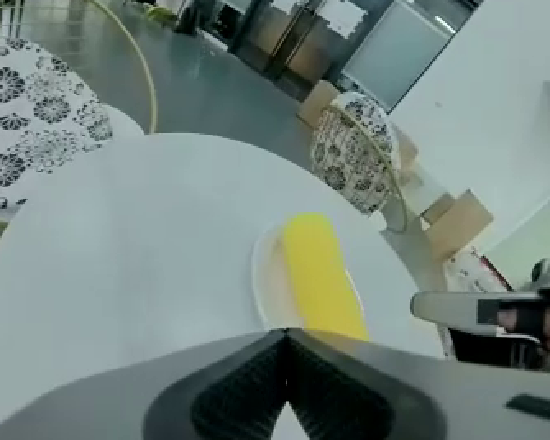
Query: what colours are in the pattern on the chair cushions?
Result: black and white
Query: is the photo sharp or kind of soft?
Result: it's kind of soft and a bit blurry, especially in the background.
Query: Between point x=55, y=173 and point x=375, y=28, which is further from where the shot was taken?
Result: Point x=375, y=28
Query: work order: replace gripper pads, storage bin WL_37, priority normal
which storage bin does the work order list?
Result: WL_37
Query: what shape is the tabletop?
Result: it's round, with a smooth curved edge.
